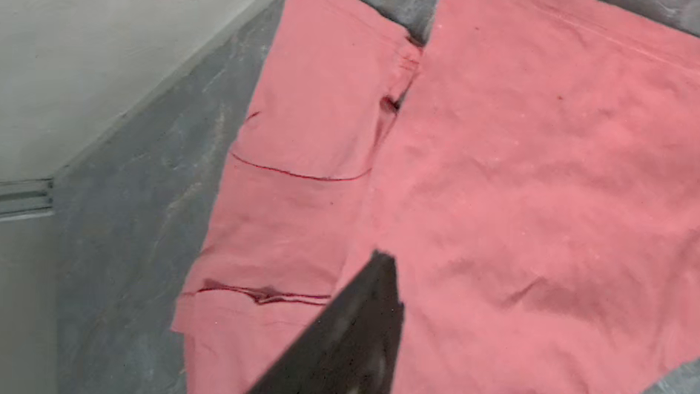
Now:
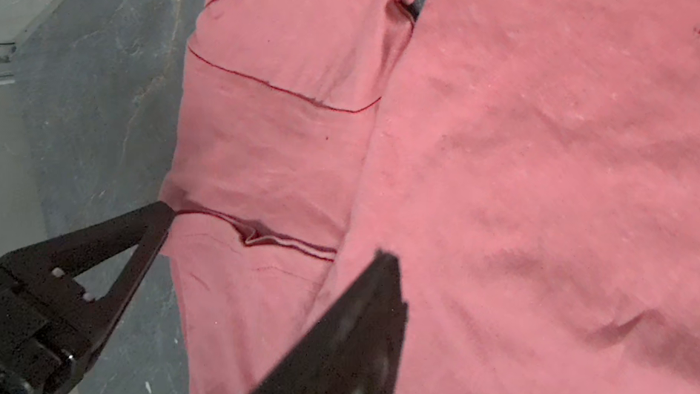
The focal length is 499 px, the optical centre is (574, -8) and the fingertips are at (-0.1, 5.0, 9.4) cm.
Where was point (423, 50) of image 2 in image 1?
[403, 128]
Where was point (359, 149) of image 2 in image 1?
[354, 207]
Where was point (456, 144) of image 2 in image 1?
[421, 190]
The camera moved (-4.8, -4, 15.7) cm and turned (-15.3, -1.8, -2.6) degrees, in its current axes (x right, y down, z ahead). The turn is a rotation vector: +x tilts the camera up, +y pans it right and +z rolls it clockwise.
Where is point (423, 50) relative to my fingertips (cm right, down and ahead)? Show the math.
Match in image 1: (403, 128)
Lens distortion: small, but non-square pixels can throw off triangulation
Estimated depth ≈ 25.0 cm
Right of the camera ≈ -7.5 cm
Down from the camera ≈ 2.7 cm
Offset = (right, down, depth) - fingertips = (-7.5, 2.7, 25.0) - (-0.1, 5.0, 9.4) = (-7.4, -2.3, 15.6) cm
Between the fingers? no
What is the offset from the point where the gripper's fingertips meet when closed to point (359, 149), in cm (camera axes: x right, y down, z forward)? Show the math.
Match in image 1: (354, 207)
Lens distortion: small, but non-square pixels can throw off triangulation
Estimated depth ≈ 28.6 cm
Right of the camera ≈ -12.3 cm
Down from the camera ≈ 8.4 cm
Offset = (right, down, depth) - fingertips = (-12.3, 8.4, 28.6) - (-0.1, 5.0, 9.4) = (-12.2, 3.4, 19.2) cm
Between the fingers? no
